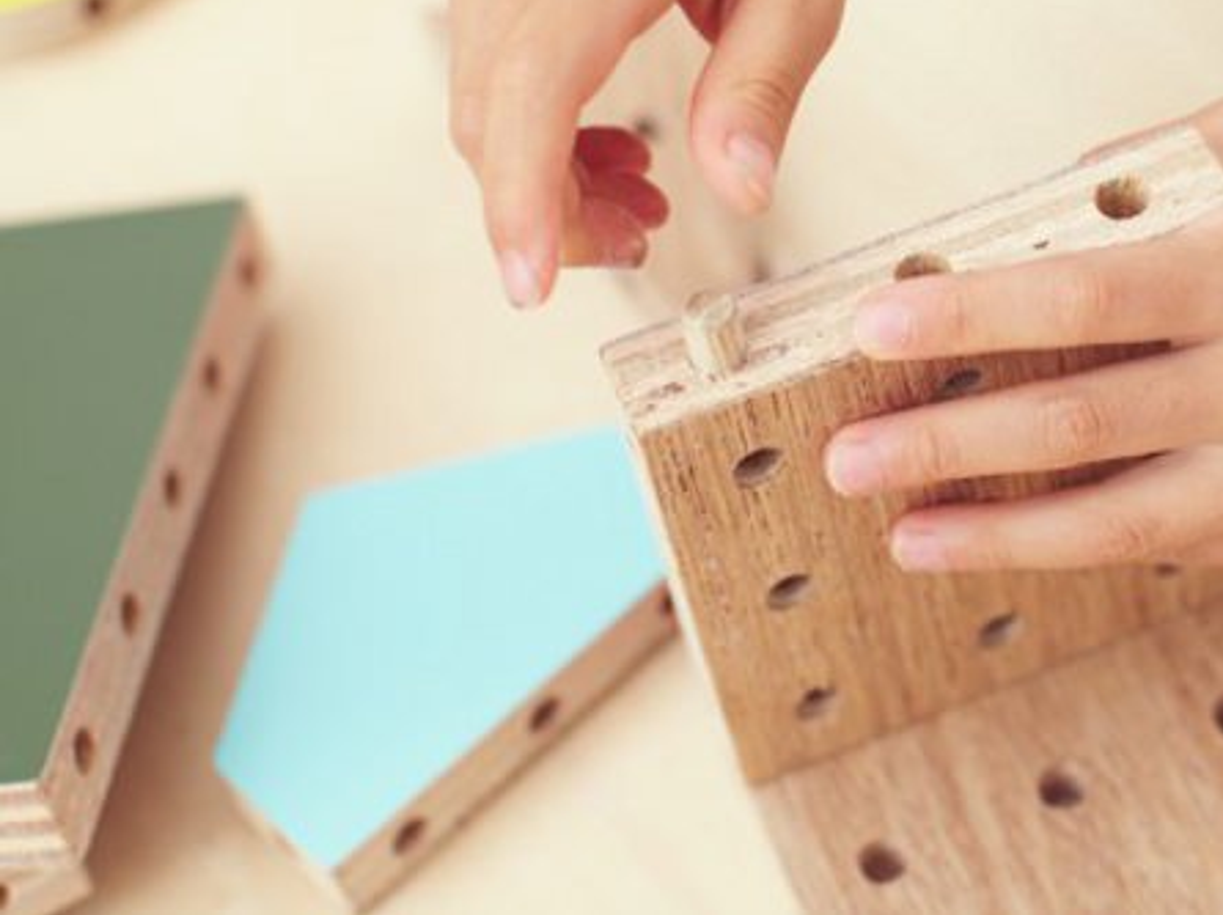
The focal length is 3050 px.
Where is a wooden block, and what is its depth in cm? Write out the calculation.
Pixel: (825, 548)
Opposite edges: (726, 713), (1177, 130)
Apparent size = √((1177 - 726)² + (713 - 130)²) = 737 px
Actual size ≈ 13.0 cm
Distance from the camera = focal length × actual size / apparent size = 3050 × 13.0 / 737 = 53.8 cm
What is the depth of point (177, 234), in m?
0.650
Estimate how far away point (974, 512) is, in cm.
54.9
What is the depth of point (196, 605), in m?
0.624
